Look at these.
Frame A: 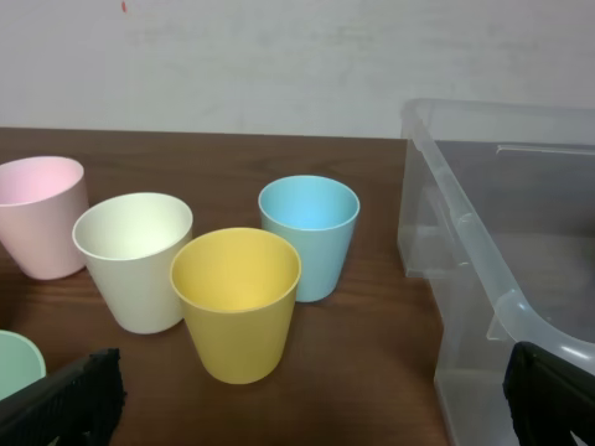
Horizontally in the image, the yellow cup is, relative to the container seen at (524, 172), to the left.
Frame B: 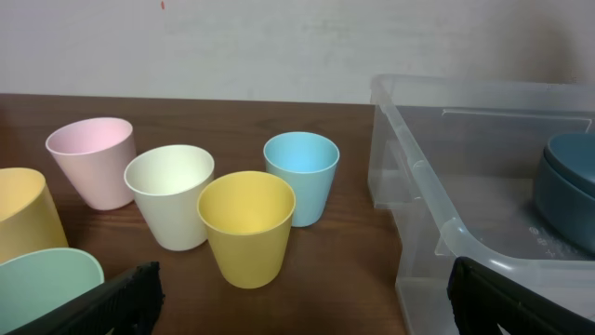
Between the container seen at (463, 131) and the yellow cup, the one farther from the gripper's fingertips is the container.
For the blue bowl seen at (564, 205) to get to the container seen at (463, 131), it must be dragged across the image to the left.
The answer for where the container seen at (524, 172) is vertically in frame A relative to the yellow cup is up.
